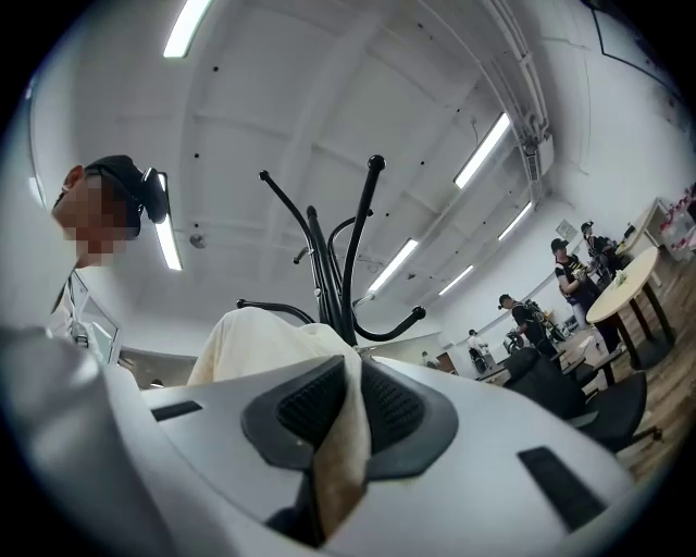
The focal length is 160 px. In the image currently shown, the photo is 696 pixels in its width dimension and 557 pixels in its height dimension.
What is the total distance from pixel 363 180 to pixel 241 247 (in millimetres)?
2364

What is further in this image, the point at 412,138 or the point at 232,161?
the point at 412,138

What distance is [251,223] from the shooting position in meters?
2.397

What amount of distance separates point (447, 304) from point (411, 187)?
164.21 inches

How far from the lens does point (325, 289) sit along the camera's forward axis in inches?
10.70

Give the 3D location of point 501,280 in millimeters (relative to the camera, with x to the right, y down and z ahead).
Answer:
(4260, 89, 3839)

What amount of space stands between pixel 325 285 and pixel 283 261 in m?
3.116

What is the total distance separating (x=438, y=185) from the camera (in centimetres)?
259.9

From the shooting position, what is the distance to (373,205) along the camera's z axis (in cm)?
269.4

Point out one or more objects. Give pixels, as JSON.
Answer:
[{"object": "cloth", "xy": [256, 337]}]

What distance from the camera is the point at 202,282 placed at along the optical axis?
102.78 inches

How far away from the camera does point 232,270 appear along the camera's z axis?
9.350 ft

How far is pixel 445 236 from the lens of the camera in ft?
11.506

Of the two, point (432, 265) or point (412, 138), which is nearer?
point (412, 138)

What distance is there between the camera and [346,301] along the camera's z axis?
0.236 metres

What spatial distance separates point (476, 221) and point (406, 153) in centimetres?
250.3

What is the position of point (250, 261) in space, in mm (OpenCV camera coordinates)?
(-1957, -293, 2846)

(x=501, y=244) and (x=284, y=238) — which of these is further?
(x=501, y=244)
